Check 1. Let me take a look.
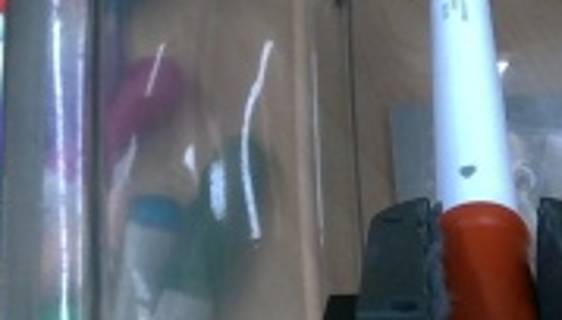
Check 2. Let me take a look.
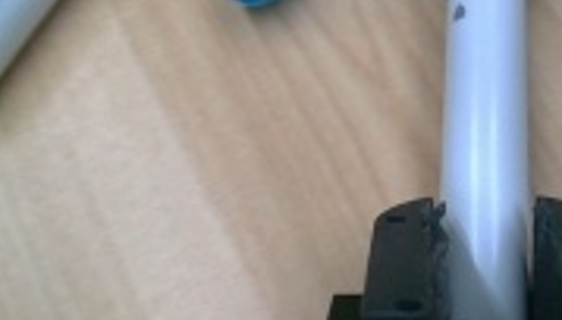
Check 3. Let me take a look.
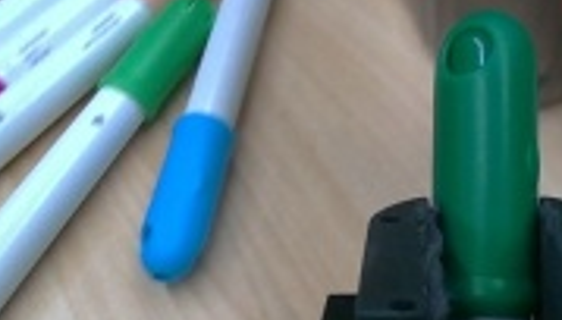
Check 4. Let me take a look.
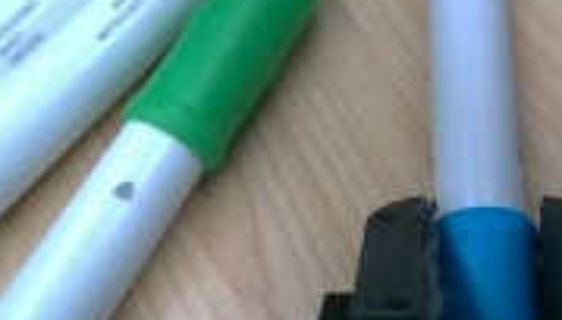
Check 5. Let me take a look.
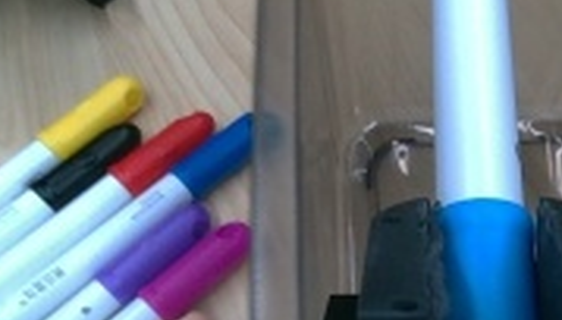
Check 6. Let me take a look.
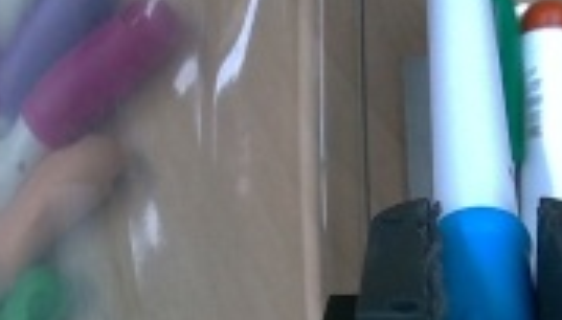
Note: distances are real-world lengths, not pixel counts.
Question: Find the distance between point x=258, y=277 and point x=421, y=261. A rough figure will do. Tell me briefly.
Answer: Somewhere around 11 cm.

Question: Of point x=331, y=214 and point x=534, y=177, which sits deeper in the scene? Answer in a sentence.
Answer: The more distant is point x=331, y=214.

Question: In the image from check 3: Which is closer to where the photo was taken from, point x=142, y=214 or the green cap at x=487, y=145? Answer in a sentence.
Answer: The green cap at x=487, y=145 is closest.

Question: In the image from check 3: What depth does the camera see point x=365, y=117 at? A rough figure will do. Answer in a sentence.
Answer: It's about 21 cm away.

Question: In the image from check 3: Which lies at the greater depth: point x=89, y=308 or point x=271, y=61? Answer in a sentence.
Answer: The farther one is point x=271, y=61.

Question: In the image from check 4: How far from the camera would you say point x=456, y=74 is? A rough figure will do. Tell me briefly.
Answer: 10 cm.

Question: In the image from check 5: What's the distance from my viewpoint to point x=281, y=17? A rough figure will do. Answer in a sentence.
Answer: It's 18 cm away.

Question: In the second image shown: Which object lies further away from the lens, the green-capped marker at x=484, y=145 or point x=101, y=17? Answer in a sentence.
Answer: Point x=101, y=17, it's more distant.

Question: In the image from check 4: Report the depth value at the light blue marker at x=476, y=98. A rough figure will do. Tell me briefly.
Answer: Somewhere near 10 cm.

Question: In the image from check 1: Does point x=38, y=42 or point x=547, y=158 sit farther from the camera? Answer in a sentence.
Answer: Point x=547, y=158 is further.

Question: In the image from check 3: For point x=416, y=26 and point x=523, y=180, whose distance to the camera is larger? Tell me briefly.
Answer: Probably point x=416, y=26.

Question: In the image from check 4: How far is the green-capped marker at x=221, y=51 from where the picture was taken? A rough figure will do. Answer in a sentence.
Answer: I'd say 12 cm.

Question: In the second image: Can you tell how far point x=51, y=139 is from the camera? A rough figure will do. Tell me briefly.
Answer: Around 14 cm.

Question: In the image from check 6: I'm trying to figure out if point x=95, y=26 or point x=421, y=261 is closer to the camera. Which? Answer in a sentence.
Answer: Point x=421, y=261 is closer.

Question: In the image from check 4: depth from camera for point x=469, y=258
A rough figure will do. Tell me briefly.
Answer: Around 9 cm.

